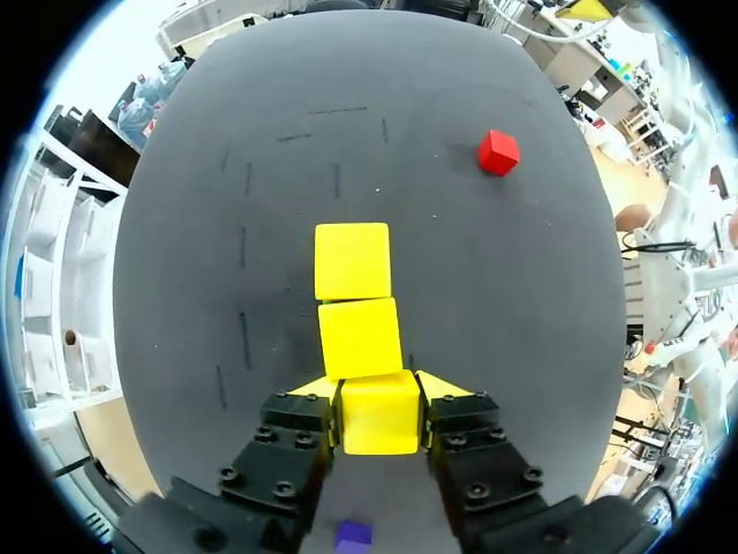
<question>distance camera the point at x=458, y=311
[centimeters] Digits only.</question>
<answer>18.7</answer>
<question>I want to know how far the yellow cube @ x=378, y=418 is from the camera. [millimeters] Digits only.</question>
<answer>85</answer>
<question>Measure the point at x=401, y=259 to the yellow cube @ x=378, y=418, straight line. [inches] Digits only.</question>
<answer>5.0</answer>
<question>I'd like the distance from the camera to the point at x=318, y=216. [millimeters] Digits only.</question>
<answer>188</answer>
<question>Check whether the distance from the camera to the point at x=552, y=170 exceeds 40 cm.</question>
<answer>no</answer>
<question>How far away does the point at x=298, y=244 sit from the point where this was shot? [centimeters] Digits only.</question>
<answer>18.4</answer>
